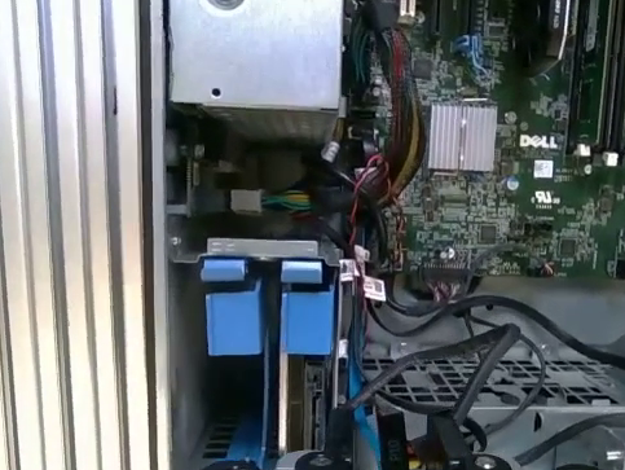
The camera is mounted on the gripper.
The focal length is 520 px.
Answer this for the image: the point at (272,405) closer to the camera than the point at (114,152)? (Y/N) Y
Depth order question: does the point at (174,166) come after the point at (98,448) going away from the camera? (Y/N) N
Is the point at (38,111) less than 0.56 m from the camera? (Y/N) Y
What's the z-distance of the point at (370,66) from the camera in m? 0.315 m
What is the distance between the camera and the point at (89,364) in m? 0.361 m
Please determine how far apart the point at (370,66) and the point at (114,152) are. (in m) 0.177 m
